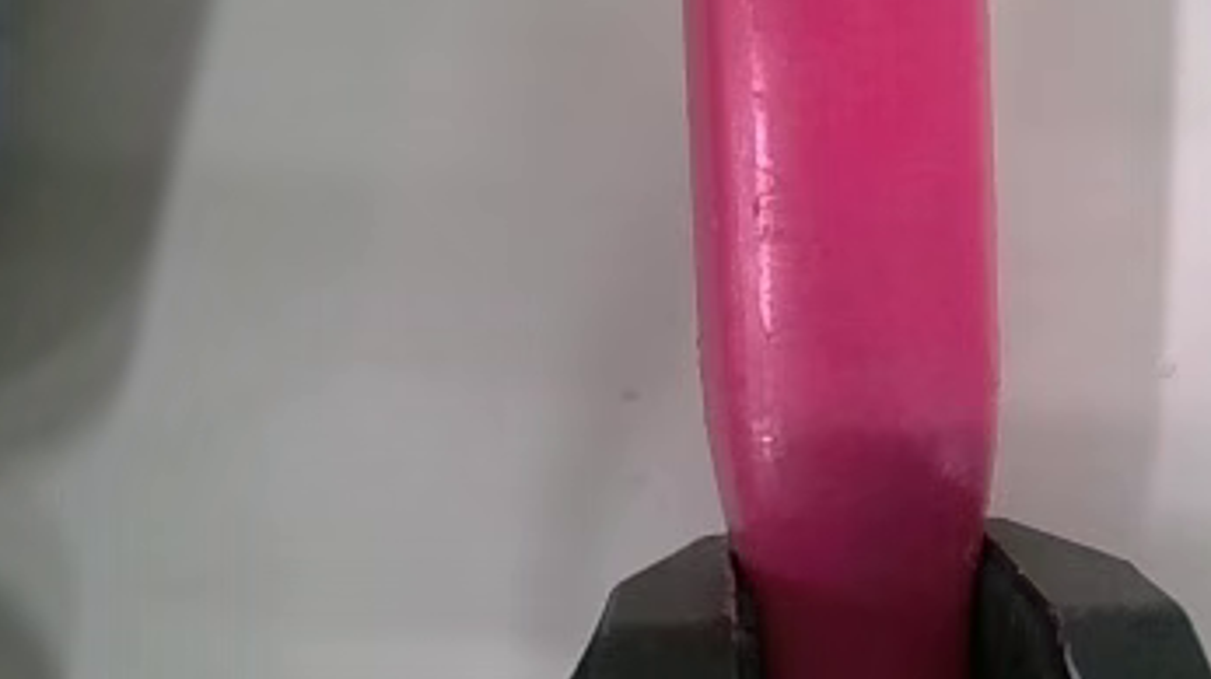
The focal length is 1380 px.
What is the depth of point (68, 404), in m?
0.118
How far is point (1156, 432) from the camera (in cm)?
11.3
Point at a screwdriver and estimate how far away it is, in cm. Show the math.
Location: (838, 323)
Endpoints: (716, 465), (993, 454)
Size in pixels = sqrt((993 - 716)^2 + (465 - 454)^2) = 277 px
True size: about 1.8 cm
Distance from the camera = focal length * true size / size in pixels = 1380 * 1.8 / 277 = 9.0 cm
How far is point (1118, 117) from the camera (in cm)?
11.4
